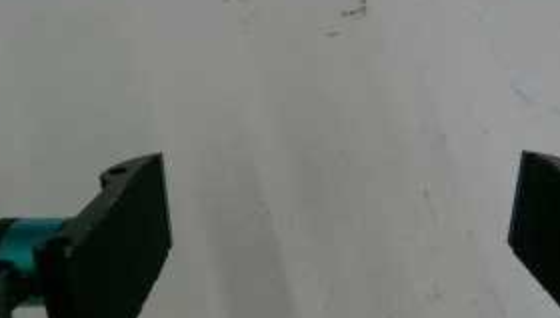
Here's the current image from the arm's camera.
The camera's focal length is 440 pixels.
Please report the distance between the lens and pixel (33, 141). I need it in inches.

7.1 in

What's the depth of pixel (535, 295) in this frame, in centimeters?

19.2 cm

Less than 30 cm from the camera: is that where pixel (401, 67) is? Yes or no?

Yes

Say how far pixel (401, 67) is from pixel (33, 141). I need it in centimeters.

16.4 cm

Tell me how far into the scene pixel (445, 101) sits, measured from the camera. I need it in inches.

8.0 in

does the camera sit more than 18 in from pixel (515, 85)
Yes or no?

No

